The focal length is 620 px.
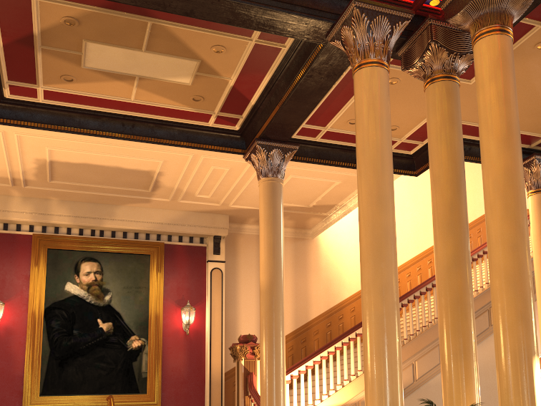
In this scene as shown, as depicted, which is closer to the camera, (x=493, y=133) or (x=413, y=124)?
(x=493, y=133)

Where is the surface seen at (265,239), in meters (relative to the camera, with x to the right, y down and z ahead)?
(-0.06, 0.52, 8.84)

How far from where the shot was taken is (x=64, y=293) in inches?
490

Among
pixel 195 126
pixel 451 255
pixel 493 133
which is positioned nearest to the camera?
pixel 493 133

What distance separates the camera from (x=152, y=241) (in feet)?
43.6

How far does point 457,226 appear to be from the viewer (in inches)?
235

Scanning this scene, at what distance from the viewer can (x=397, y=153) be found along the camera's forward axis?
10303mm

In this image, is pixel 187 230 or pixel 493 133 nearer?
pixel 493 133

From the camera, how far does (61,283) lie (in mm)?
12487

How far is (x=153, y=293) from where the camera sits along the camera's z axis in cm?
1294

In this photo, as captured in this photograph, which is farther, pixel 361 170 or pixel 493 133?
pixel 361 170

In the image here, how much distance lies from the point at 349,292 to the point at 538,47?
324 inches

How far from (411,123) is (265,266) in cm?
301

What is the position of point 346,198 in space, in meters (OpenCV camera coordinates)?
(1.55, -0.08, 12.70)

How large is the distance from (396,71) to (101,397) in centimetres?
825

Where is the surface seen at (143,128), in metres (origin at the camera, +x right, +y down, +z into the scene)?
(-1.78, -1.01, 9.19)

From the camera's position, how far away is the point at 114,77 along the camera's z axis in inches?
321

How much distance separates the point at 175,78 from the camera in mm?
8169

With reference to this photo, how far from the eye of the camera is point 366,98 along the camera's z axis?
20.2 ft

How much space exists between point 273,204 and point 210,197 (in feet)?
12.6

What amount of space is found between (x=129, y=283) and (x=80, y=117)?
191 inches

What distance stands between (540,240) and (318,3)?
5.35m

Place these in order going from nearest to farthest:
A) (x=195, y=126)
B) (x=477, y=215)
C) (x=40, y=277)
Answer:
1. (x=195, y=126)
2. (x=40, y=277)
3. (x=477, y=215)
